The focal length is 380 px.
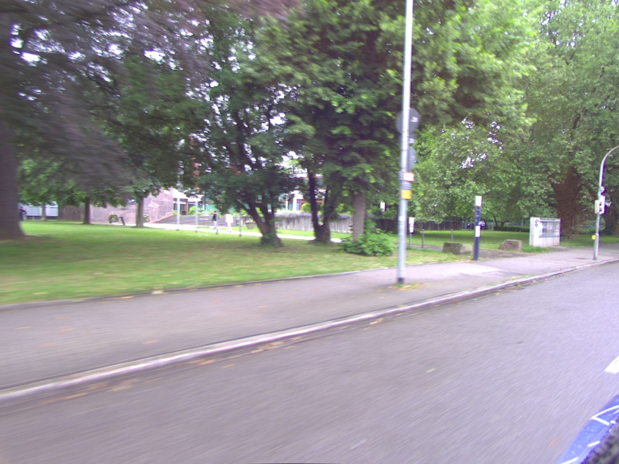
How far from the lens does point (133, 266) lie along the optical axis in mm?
9510

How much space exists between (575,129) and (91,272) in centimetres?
2840

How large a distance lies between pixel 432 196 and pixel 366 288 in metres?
21.6

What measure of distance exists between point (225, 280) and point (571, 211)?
106ft

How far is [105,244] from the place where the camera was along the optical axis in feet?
47.8

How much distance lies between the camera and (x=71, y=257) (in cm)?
1094

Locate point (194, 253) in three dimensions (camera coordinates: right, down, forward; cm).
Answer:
(-395, 71, 1297)

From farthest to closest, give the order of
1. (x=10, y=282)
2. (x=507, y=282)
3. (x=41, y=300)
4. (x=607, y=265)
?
1. (x=607, y=265)
2. (x=507, y=282)
3. (x=10, y=282)
4. (x=41, y=300)

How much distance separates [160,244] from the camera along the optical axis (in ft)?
51.0

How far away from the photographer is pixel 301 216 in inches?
1610

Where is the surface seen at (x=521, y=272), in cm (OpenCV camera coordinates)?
(676, 124, 1253)

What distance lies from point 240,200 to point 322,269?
7129 mm

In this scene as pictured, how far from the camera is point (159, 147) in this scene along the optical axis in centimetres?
1861

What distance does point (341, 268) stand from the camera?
10751 mm

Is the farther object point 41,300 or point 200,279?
point 200,279

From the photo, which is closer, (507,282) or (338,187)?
(507,282)

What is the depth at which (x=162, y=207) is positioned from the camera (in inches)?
2485

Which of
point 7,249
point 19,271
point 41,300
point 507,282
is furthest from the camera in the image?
point 7,249

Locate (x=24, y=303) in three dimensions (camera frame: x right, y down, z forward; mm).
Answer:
(-4351, 1057, 5728)

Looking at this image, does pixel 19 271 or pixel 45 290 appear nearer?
pixel 45 290

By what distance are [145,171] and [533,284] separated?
22567 mm

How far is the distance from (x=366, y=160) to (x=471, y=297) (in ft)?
20.6

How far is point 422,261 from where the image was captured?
1333 cm
